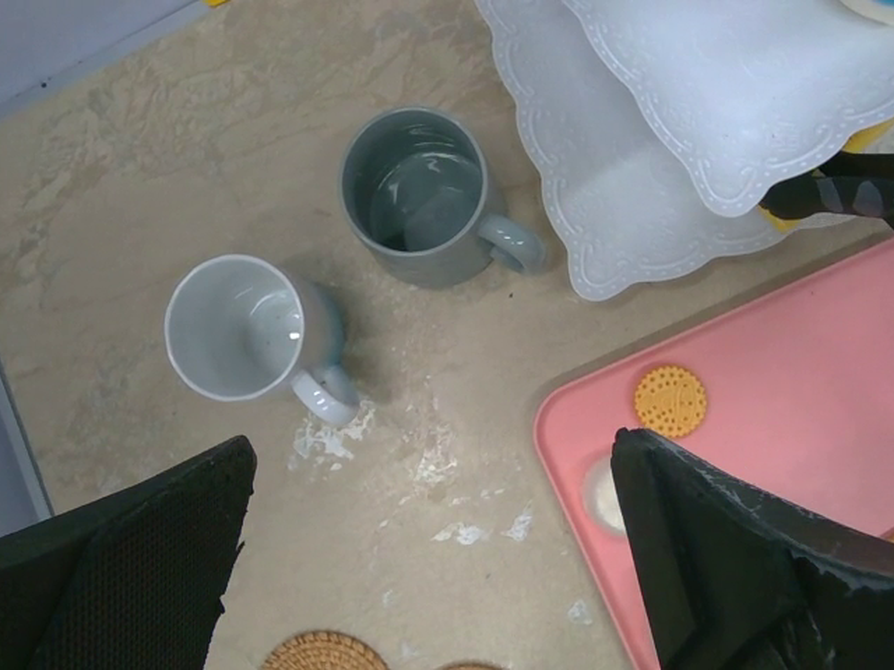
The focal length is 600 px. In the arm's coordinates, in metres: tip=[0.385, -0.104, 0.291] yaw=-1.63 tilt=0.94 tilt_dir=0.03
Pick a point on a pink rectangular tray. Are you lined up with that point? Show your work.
Pink rectangular tray: at (870, 419)
Going straight down, the gripper lands at: (510, 418)
Offset right in the image ≈ 0.237 m
Offset up in the image ≈ 0.000 m
Image right, in the arm's axes = (cos(yaw), sin(yaw)) = (cos(-1.63), sin(-1.63)) = (-0.059, -0.998)
Image up, in the arm's axes = (-sin(yaw), cos(yaw)) = (0.998, -0.059)
Move = offset right · image right + offset up · image up = 0.237 · (-0.059, -0.998) + 0.000 · (0.998, -0.059) = (-0.014, -0.237) m
Goal = tip + move = (0.385, -0.104) + (-0.014, -0.237) = (0.371, -0.341) m
Distance to move = √((-0.014)² + (-0.237)²) = 0.237 m
Lined up (within 0.02 m)? 0.237 ≥ 0.02, so no
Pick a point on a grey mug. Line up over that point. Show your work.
Grey mug: at (422, 196)
Going straight down, the gripper lands at: (510, 418)
Offset right in the image ≈ -0.060 m
Offset up in the image ≈ 0.156 m
Image right, in the arm's axes = (cos(yaw), sin(yaw)) = (cos(-1.63), sin(-1.63)) = (-0.059, -0.998)
Image up, in the arm's axes = (-sin(yaw), cos(yaw)) = (0.998, -0.059)
Move = offset right · image right + offset up · image up = -0.060 · (-0.059, -0.998) + 0.156 · (0.998, -0.059) = (0.159, 0.051) m
Goal = tip + move = (0.385, -0.104) + (0.159, 0.051) = (0.544, -0.053) m
Distance to move = √(0.159² + 0.051²) = 0.167 m
Lined up to begin with (within 0.02 m)? 0.167 ≥ 0.02, so no
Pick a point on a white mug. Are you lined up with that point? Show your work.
White mug: at (253, 321)
Going straight down, the gripper lands at: (510, 418)
Offset right in the image ≈ -0.185 m
Offset up in the image ≈ 0.069 m
Image right, in the arm's axes = (cos(yaw), sin(yaw)) = (cos(-1.63), sin(-1.63)) = (-0.059, -0.998)
Image up, in the arm's axes = (-sin(yaw), cos(yaw)) = (0.998, -0.059)
Move = offset right · image right + offset up · image up = -0.185 · (-0.059, -0.998) + 0.069 · (0.998, -0.059) = (0.080, 0.181) m
Goal = tip + move = (0.385, -0.104) + (0.080, 0.181) = (0.465, 0.077) m
Distance to move = √(0.080² + 0.181²) = 0.198 m
Lined up (within 0.02 m)? 0.198 ≥ 0.02, so no
